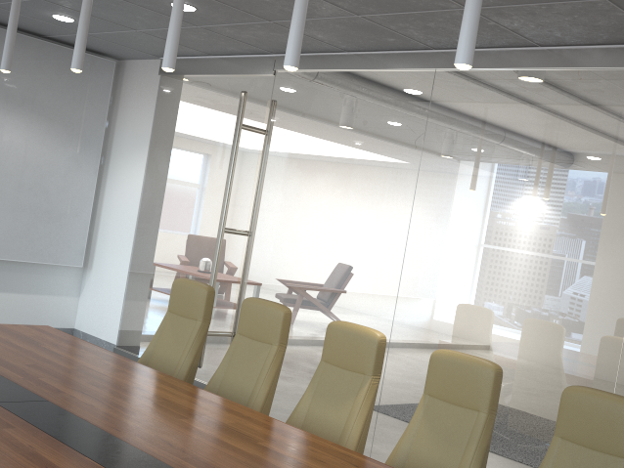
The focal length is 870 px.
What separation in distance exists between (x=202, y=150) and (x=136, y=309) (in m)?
1.97

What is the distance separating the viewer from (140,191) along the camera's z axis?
10.0 metres

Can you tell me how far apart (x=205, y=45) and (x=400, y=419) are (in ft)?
13.7

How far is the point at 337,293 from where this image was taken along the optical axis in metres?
7.56

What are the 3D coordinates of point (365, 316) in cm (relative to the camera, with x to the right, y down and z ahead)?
(45, 69, 731)

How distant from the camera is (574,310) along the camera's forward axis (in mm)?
5910

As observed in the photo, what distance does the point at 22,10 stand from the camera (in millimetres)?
8580

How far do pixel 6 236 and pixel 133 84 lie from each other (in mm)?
2274

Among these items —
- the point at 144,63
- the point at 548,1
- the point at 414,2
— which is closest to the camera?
the point at 548,1

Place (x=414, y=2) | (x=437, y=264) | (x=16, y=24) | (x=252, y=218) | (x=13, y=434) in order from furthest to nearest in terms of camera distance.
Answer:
(x=252, y=218) > (x=437, y=264) > (x=16, y=24) > (x=414, y=2) > (x=13, y=434)

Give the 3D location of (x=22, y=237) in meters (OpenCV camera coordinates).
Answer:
(-3.24, 0.05, 9.93)

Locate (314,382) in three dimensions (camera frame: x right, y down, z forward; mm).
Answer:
(16, 874, 5094)

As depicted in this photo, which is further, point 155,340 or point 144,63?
point 144,63

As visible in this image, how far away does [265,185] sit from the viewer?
8.43 m

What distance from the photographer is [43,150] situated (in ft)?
32.7

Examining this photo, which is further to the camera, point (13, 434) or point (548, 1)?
point (548, 1)

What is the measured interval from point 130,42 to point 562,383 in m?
5.84

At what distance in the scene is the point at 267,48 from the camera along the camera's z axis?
8.27 meters

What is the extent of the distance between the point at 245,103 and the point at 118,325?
10.4 feet

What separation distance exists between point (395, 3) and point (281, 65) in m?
2.68

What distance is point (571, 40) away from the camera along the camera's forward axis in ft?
19.6

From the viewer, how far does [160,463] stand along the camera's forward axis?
11.4 ft

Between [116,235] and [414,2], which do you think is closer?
[414,2]
